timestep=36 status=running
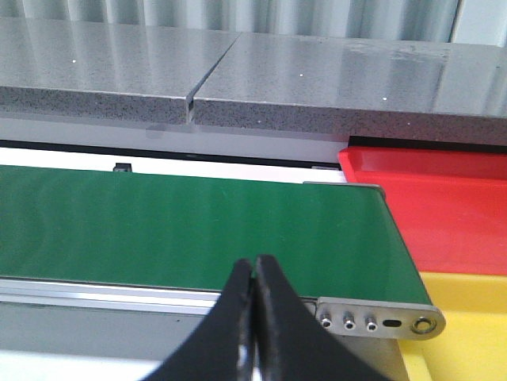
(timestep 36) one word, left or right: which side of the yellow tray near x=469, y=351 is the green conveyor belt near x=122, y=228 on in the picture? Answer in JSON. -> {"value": "left"}
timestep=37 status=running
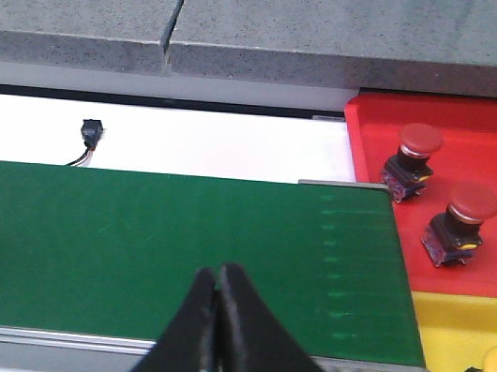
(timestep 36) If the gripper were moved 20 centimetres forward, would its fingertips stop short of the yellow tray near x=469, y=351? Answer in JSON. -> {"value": false}
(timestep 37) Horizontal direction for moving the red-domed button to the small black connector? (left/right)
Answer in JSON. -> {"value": "left"}
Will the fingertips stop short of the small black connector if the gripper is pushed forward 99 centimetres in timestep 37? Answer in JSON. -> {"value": false}
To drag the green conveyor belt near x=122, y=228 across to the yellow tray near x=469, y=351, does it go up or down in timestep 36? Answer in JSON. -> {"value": "down"}
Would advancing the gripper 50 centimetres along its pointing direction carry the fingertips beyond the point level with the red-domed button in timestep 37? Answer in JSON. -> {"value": true}
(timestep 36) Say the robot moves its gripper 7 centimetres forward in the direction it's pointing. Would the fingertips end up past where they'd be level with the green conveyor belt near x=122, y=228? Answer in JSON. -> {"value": false}
